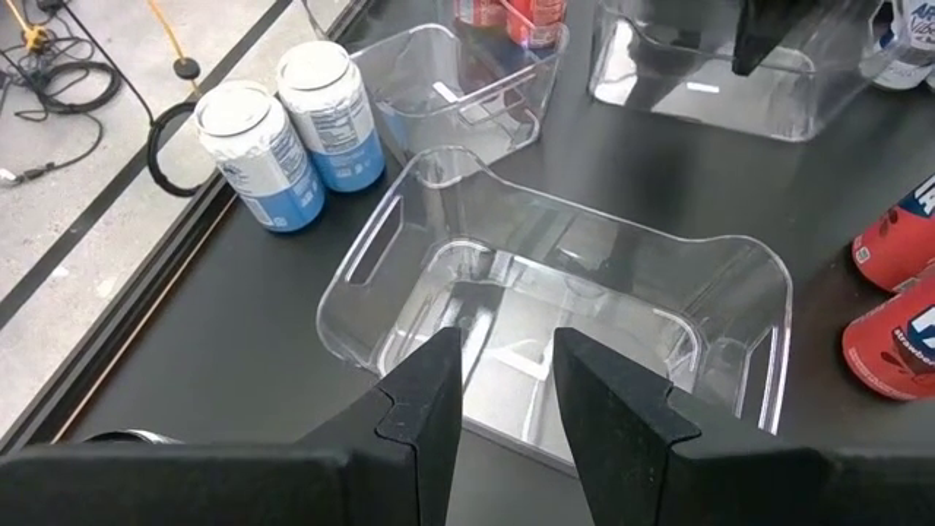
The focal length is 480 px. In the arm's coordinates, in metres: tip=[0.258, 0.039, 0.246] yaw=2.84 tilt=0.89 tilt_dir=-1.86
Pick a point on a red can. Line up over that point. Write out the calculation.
Red can: pixel (894, 249)
Going straight down, the gripper lands at: (495, 485)
Offset right in the image ≈ 0.306 m
Offset up in the image ≈ 0.156 m
Image right, in the arm's axes = (cos(yaw), sin(yaw)) = (cos(2.84), sin(2.84)) = (-0.955, 0.297)
Image up, in the arm's axes = (-sin(yaw), cos(yaw)) = (-0.297, -0.955)
Move = offset right × image right + offset up × image up = 0.306 × (-0.955, 0.297) + 0.156 × (-0.297, -0.955) = (-0.339, -0.058) m
Target = tip + move = (0.258, 0.039) + (-0.339, -0.058) = (-0.081, -0.019) m
Distance to move = √((-0.339)² + (-0.058)²) = 0.344 m
Lined up already (within 0.02 m)? 0.344 ≥ 0.02, so no
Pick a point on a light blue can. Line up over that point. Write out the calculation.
Light blue can: pixel (323, 94)
Going straight down, the gripper lands at: (495, 485)
Offset right in the image ≈ -0.125 m
Offset up in the image ≈ 0.253 m
Image right, in the arm's axes = (cos(yaw), sin(yaw)) = (cos(2.84), sin(2.84)) = (-0.955, 0.297)
Image up, in the arm's axes = (-sin(yaw), cos(yaw)) = (-0.297, -0.955)
Move = offset right × image right + offset up × image up = -0.125 × (-0.955, 0.297) + 0.253 × (-0.297, -0.955) = (0.044, -0.279) m
Target = tip + move = (0.258, 0.039) + (0.044, -0.279) = (0.302, -0.240) m
Distance to move = √(0.044² + (-0.279)²) = 0.282 m
Lined up already (within 0.02 m)? 0.282 ≥ 0.02, so no
